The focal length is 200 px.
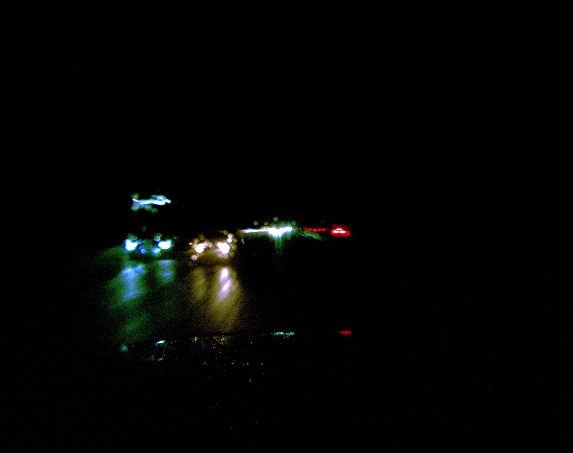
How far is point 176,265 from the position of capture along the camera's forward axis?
961 cm

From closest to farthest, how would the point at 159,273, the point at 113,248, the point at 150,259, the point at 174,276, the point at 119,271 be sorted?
the point at 174,276 → the point at 159,273 → the point at 119,271 → the point at 150,259 → the point at 113,248

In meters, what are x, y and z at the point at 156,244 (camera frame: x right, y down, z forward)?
(-7.53, 0.92, 11.57)

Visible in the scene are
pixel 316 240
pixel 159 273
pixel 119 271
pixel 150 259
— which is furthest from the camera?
pixel 316 240

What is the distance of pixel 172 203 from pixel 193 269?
5387mm

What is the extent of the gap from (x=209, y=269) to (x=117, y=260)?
728 cm

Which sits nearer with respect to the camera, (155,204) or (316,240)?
(155,204)

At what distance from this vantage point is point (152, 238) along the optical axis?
11.4m

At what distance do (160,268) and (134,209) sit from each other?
16.5 feet

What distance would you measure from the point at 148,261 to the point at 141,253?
0.73 metres

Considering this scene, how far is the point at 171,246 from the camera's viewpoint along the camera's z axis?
11626 millimetres

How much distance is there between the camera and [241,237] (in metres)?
12.4

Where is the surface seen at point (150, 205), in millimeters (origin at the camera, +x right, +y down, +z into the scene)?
(-7891, -1317, 11569)

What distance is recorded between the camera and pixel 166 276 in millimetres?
7444

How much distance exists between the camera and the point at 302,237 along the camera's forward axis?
3152cm

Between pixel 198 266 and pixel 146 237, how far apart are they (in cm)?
487

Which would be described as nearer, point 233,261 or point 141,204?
point 233,261

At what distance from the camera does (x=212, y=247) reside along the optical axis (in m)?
9.38

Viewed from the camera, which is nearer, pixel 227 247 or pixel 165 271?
pixel 165 271

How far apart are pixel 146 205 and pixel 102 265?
372cm

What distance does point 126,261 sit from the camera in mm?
11349

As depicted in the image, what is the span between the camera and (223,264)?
9.54m

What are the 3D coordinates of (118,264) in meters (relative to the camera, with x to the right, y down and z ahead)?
(-8.70, 1.86, 10.36)
